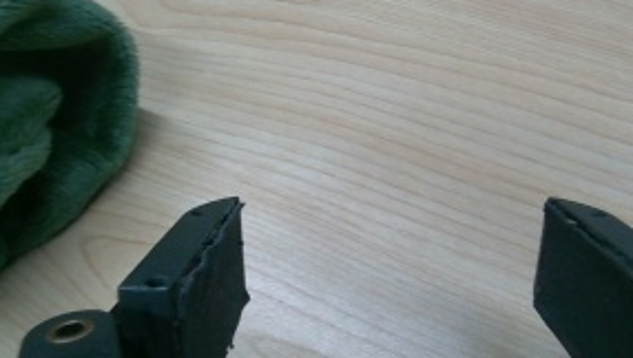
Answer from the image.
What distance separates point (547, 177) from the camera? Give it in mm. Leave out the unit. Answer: 146
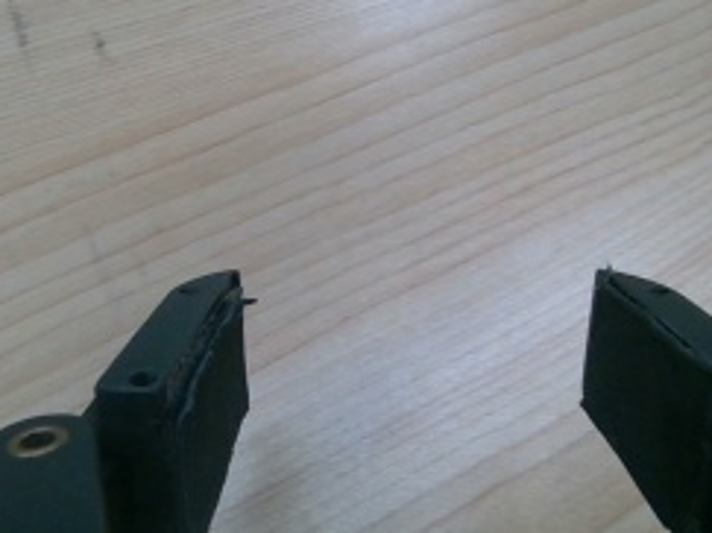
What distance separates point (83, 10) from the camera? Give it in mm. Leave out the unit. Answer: 201
